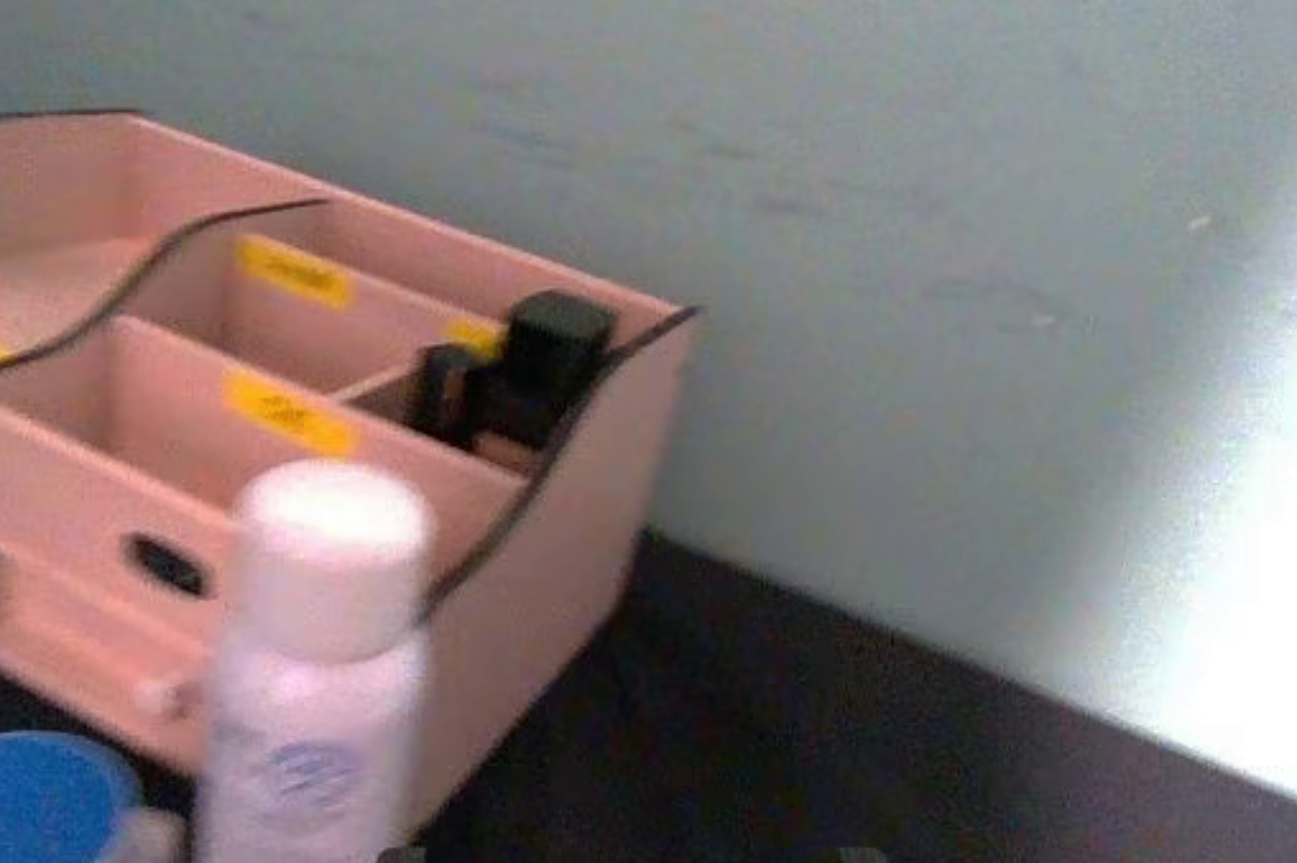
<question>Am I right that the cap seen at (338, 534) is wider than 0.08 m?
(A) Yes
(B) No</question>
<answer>B</answer>
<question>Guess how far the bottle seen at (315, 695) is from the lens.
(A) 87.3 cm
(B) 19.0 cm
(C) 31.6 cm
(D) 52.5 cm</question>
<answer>B</answer>
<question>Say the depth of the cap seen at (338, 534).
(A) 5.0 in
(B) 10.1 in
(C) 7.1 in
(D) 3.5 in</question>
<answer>C</answer>
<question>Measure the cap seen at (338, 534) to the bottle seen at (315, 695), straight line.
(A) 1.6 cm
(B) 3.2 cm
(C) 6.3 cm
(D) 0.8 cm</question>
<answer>B</answer>
